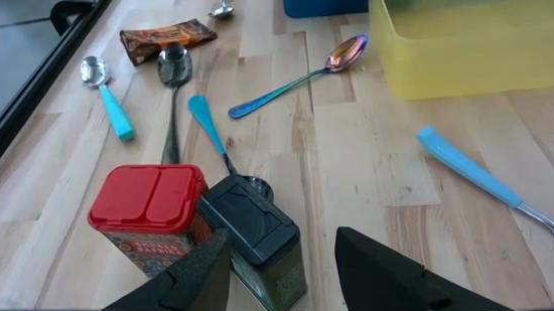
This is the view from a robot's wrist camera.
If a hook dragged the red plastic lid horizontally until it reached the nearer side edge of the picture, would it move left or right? left
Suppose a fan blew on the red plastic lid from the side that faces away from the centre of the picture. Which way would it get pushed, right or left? right
